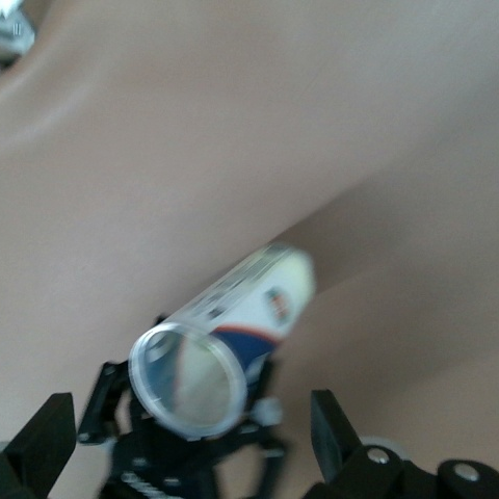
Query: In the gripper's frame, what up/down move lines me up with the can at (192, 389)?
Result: 41 mm down.
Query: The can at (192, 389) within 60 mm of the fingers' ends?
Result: No.
